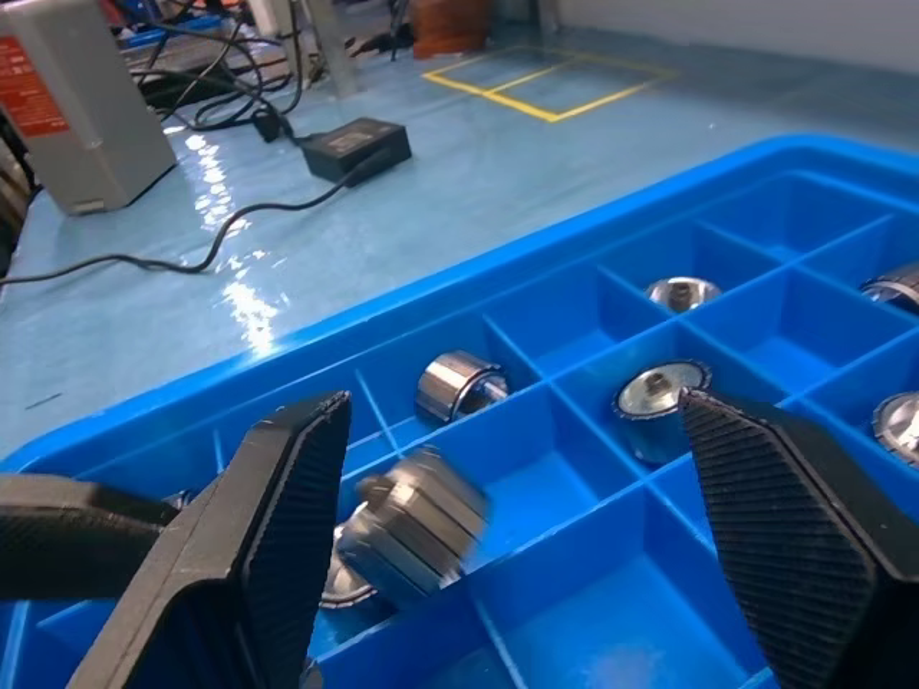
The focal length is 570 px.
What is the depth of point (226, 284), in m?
0.378
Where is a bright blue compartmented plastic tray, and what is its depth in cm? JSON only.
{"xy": [595, 587], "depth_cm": 16.6}
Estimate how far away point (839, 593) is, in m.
0.064
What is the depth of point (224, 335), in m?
0.332
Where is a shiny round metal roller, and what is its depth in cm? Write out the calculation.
Location: (461, 383)
Edges: (417, 401), (497, 366)
Size in pixels = √((497 − 417)² + (401 − 366)²) = 87 px
Actual size ≈ 3.3 cm
Distance from the camera = focal length × actual size ÷ size in pixels = 570 × 3.3 ÷ 87 = 21.6 cm
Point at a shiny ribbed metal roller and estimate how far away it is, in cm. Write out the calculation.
Location: (407, 538)
Edges: (362, 578), (460, 476)
Size in pixels = √((460 − 362)² + (578 − 476)²) = 141 px
Actual size ≈ 3.3 cm
Distance from the camera = focal length × actual size ÷ size in pixels = 570 × 3.3 ÷ 141 = 13.3 cm
